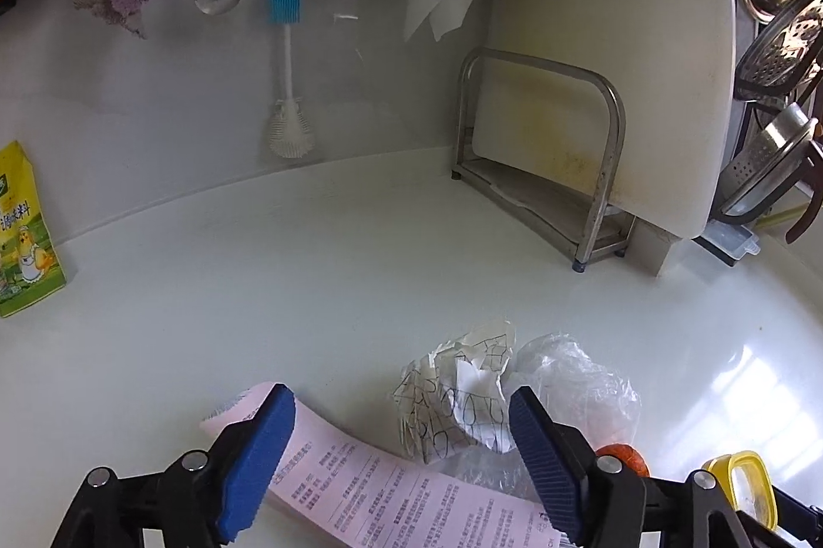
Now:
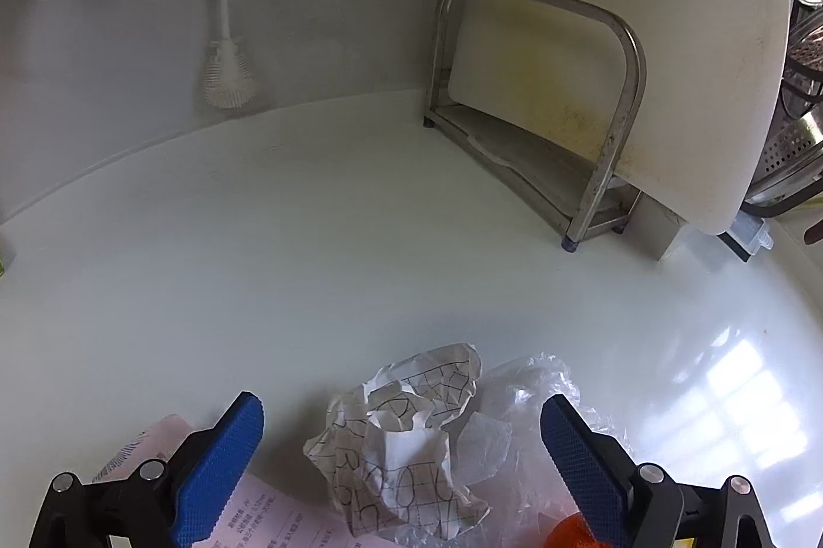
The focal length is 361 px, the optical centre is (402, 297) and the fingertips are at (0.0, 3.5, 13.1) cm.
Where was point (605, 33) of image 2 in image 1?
[592, 90]
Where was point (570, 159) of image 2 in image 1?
[574, 198]
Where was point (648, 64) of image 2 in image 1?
[626, 111]
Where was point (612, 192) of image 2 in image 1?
[611, 221]
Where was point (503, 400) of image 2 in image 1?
[533, 364]
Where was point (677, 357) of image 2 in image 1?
[677, 350]
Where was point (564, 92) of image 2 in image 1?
[565, 141]
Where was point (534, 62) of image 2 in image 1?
[540, 118]
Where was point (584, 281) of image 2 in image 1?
[593, 295]
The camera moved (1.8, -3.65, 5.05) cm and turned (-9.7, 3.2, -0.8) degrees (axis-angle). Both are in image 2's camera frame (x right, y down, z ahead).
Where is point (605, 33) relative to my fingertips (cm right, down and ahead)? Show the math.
In image 1: (592, 90)
Lens distortion: too large to triangulate
Estimated depth ≈ 14.5 cm
Right of the camera ≈ 12.0 cm
Down from the camera ≈ -15.7 cm
Offset = (right, down, depth) - fingertips = (12.0, -15.7, 14.5) - (0.0, 3.5, 13.1) = (12.0, -19.2, 1.4) cm
Is that point where the fingertips would close? no
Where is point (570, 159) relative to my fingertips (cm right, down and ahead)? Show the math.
In image 1: (574, 198)
Lens distortion: too large to triangulate
Estimated depth ≈ 25.3 cm
Right of the camera ≈ 13.5 cm
Down from the camera ≈ -11.1 cm
Offset = (right, down, depth) - fingertips = (13.5, -11.1, 25.3) - (0.0, 3.5, 13.1) = (13.5, -14.6, 12.2) cm
Is that point where the fingertips would close? no
